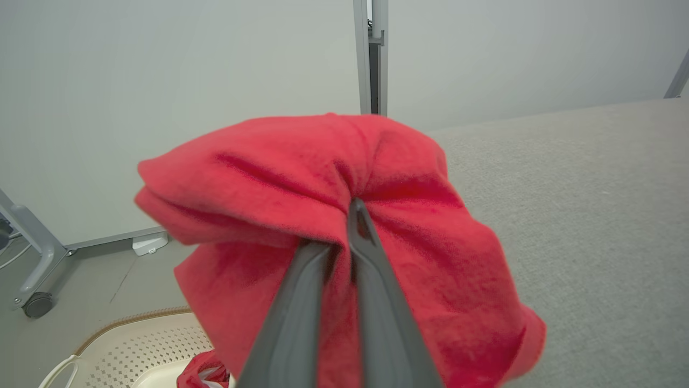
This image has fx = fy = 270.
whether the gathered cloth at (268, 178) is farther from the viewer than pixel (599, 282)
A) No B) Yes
A
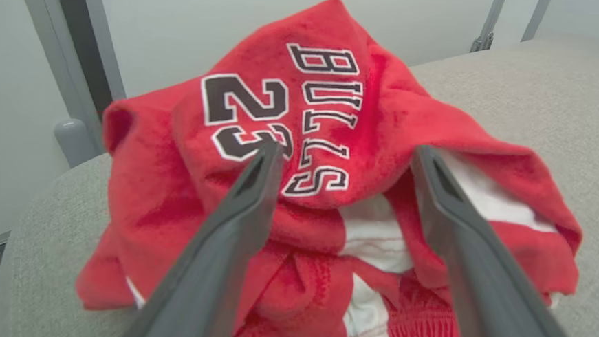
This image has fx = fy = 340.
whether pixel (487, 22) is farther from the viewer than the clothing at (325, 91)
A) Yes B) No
A
